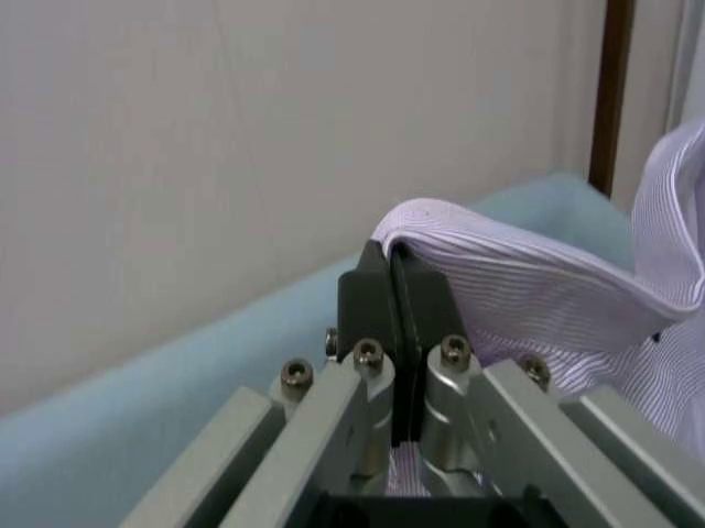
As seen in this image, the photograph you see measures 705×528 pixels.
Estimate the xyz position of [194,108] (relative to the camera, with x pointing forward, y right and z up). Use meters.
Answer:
(0.490, -0.214, 0.163)

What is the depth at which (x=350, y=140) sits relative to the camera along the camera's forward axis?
0.602 m

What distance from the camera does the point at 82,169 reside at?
0.457m

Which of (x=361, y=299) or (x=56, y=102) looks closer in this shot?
(x=361, y=299)

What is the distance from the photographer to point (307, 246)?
0.608 meters

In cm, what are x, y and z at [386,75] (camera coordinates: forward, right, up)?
(59.2, 6.1, 23.8)

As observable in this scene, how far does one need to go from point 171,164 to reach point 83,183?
108 millimetres

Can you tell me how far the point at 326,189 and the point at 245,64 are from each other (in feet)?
0.626

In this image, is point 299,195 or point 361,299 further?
point 299,195

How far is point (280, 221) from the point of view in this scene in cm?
58.1

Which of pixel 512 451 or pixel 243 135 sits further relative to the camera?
pixel 243 135

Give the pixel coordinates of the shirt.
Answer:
(529,287)

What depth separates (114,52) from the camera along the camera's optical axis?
43.8 centimetres

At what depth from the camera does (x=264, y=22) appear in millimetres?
502

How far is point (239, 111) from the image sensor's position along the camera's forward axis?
51.6cm

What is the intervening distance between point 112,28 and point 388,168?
1.400 feet

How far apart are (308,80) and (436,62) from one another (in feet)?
0.748

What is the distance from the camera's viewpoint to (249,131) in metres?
0.529
